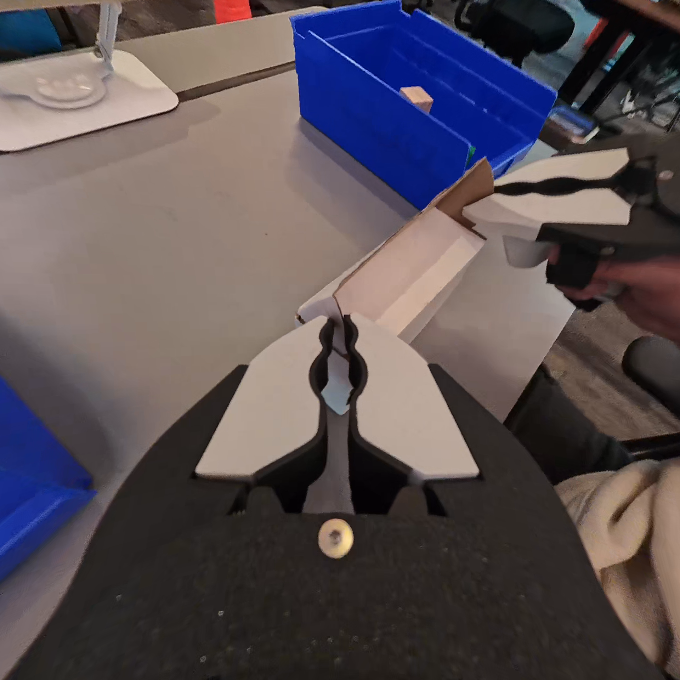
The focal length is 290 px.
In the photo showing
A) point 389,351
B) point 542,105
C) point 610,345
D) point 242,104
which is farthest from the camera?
point 610,345

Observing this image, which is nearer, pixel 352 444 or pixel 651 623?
pixel 352 444

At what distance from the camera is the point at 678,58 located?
3.657 feet

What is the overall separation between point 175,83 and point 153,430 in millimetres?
501

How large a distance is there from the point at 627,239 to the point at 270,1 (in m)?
3.22

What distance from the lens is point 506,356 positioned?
30.4 centimetres

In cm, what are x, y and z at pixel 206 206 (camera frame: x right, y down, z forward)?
(-15.4, -15.4, 33.0)

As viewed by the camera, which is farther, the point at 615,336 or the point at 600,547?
the point at 615,336

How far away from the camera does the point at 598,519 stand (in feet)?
0.81

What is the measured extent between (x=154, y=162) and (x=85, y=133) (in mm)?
93

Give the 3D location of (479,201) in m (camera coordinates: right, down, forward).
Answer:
(0.099, -0.098, 0.203)

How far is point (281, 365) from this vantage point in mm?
94

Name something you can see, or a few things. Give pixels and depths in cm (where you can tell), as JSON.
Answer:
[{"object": "wooden cube", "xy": [415, 97]}, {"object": "grey desk", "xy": [165, 220], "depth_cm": 31.3}, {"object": "mailer box", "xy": [404, 272], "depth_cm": 17.6}]

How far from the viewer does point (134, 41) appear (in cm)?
45.0

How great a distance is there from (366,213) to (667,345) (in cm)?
37.9

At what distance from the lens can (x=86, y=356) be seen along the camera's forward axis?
0.24 meters

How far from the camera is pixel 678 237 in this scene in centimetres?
14.7

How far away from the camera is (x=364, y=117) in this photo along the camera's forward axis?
13.88 inches
